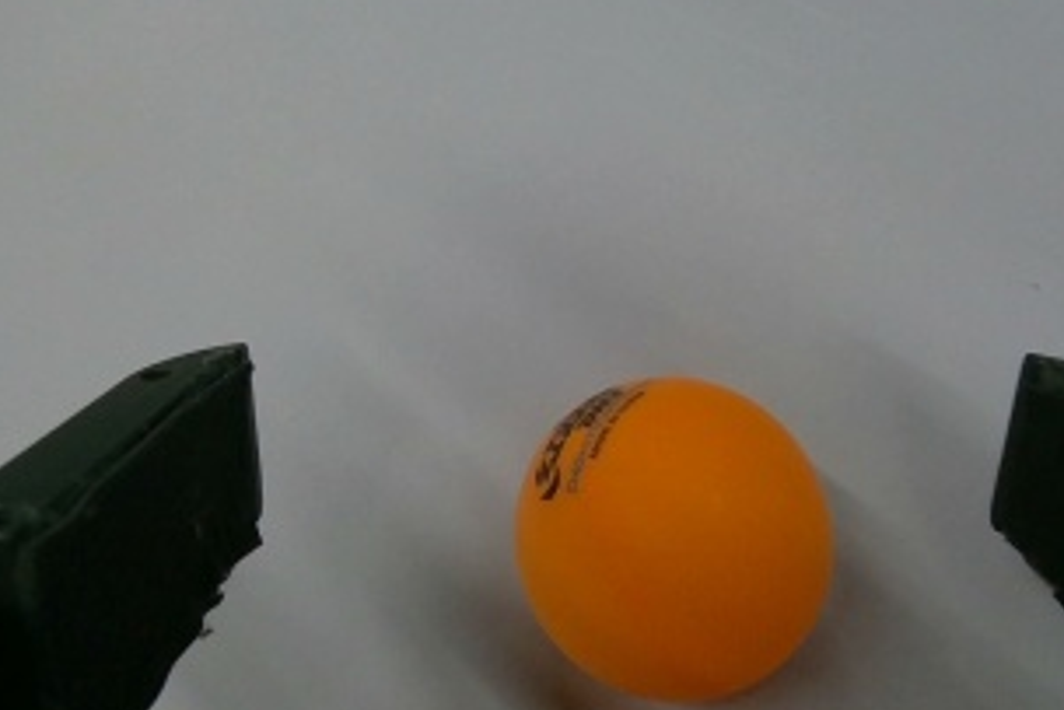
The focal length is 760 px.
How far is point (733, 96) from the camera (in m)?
0.169
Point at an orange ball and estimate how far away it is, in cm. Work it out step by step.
Pixel: (673, 533)
Edges: (516, 540), (831, 540)
Size in the image = 831 - 516 = 315 px
True size: about 3.8 cm
Depth = focal length * true size / size in the image = 760 * 3.8 / 315 = 9.2 cm
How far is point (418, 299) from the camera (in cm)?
14.4
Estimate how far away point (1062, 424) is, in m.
0.079
